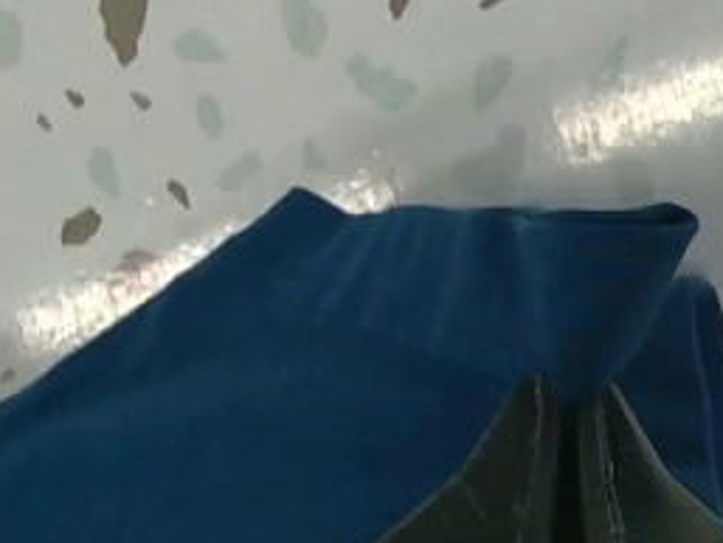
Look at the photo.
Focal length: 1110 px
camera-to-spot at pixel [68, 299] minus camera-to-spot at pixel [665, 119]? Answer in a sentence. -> Compared with the spot at pixel [665, 119], the spot at pixel [68, 299] is farther from the lens by 6.3 centimeters.
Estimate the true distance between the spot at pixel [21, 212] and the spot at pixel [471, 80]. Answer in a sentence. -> The distance separating the spot at pixel [21, 212] and the spot at pixel [471, 80] is roughly 13.4 centimeters.
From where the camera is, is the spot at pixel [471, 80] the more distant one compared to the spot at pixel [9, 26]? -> nope
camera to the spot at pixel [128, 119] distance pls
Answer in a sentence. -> Along the camera's viewing axis, the spot at pixel [128, 119] is 31.5 centimeters out.
